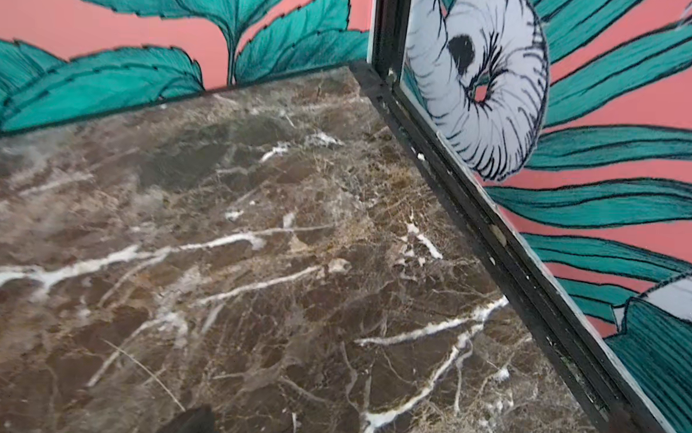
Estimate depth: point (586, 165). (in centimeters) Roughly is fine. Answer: Maybe 28 centimeters.
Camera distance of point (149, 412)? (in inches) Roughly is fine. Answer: Depth: 10 inches.
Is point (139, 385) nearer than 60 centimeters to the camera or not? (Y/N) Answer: Y
